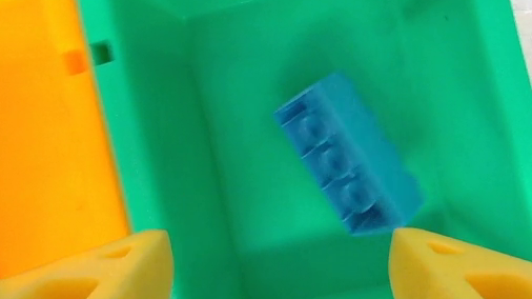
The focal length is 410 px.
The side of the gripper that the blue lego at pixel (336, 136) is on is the right.
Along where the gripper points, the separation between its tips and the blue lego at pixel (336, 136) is 2.6 in.
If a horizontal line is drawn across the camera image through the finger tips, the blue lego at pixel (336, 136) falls above it.
